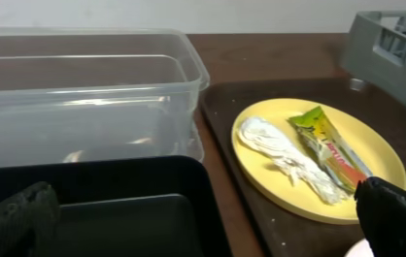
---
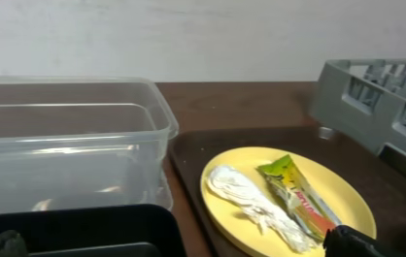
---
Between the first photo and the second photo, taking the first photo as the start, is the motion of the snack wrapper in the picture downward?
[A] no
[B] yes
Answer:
B
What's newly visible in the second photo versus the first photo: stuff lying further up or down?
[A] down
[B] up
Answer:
B
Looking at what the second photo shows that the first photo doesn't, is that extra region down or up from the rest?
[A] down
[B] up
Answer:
B
